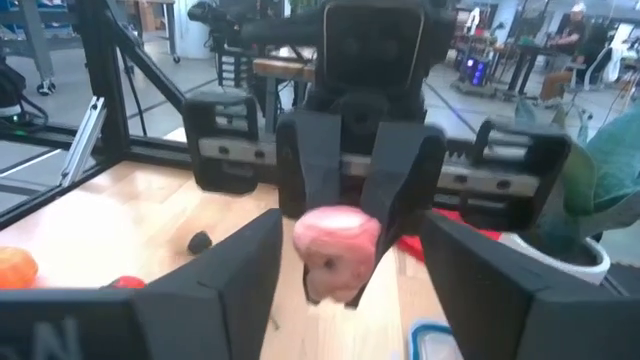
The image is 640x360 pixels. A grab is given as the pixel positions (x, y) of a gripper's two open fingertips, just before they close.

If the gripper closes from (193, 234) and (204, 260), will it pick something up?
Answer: Yes

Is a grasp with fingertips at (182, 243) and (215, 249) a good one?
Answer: Yes

